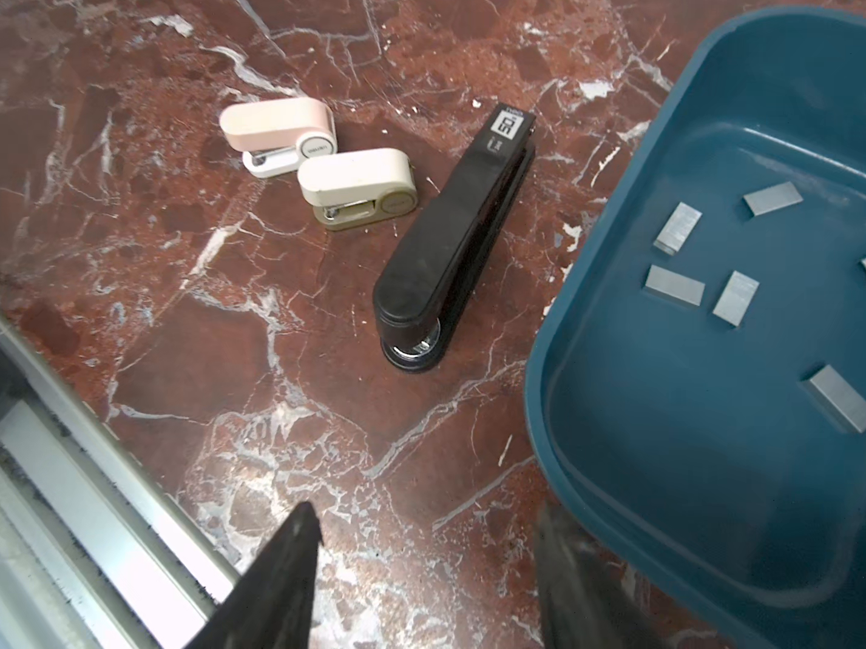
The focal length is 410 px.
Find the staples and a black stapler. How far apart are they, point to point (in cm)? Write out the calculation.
Staples: pixel (735, 298), depth ≈ 21.0 cm
Black stapler: pixel (453, 243), depth ≈ 18.6 cm
Difference in the image plane ≈ 14.9 cm
Depth difference = 21.0 − 18.6 = 2.4 cm
Total distance = √(difference in the image plane² + depth difference²) = √(14.9² + 2.4²) = 15.1 cm
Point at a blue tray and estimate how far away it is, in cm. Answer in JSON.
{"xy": [537, 363], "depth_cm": 15.0}
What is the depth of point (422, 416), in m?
0.218
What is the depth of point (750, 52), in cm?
20.4
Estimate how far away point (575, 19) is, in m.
0.294
